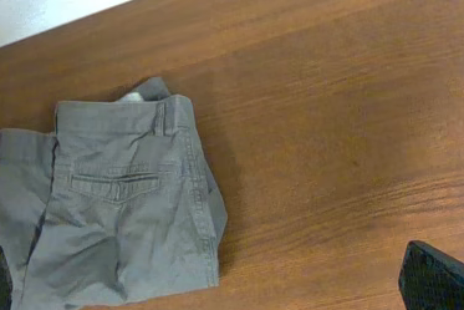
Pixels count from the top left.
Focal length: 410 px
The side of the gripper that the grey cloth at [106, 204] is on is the left.
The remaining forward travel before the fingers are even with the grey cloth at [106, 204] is 32.3 cm.
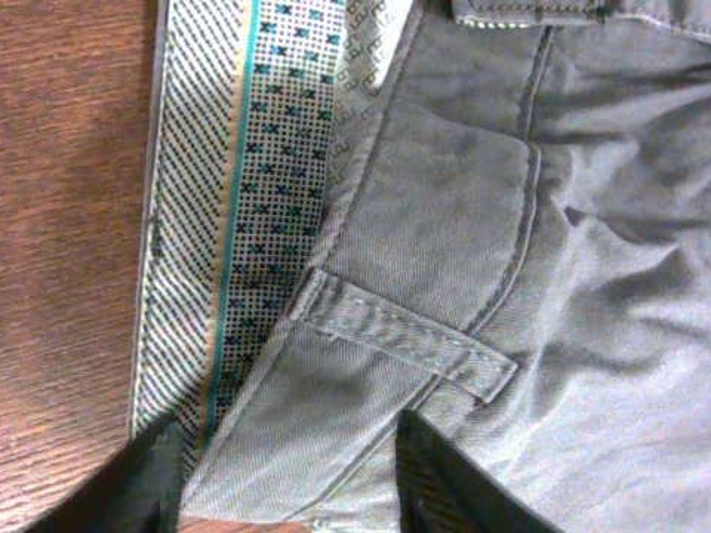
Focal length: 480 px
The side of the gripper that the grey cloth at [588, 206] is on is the right.
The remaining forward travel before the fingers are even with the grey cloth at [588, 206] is 6.8 cm.
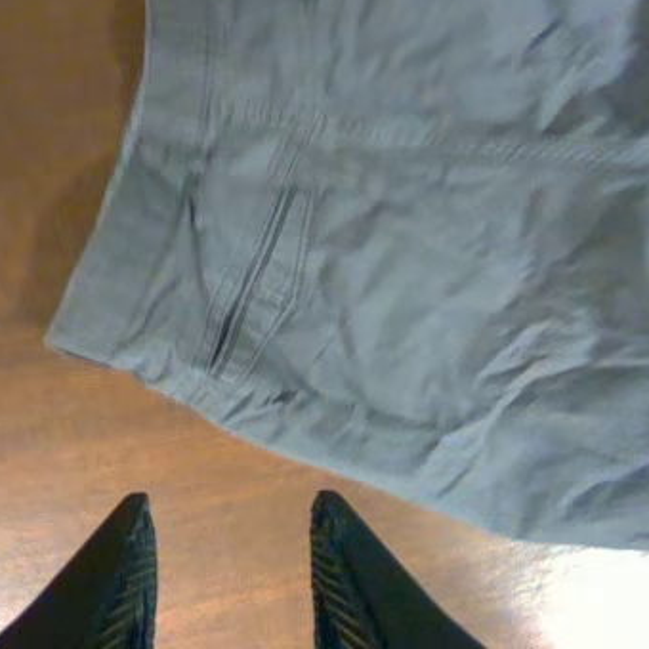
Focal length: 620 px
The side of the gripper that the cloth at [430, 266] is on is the right.
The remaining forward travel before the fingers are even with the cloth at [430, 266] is 27.0 cm.
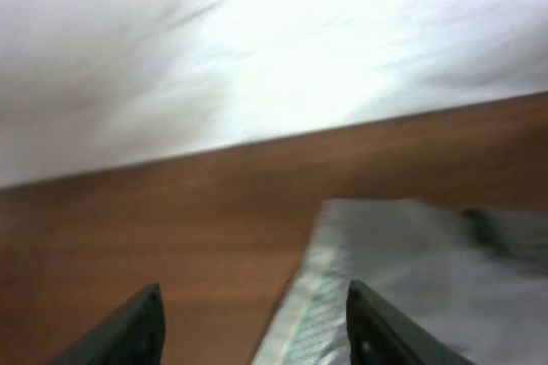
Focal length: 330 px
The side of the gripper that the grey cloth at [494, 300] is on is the right.
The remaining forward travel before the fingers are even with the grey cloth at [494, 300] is 10.8 cm.
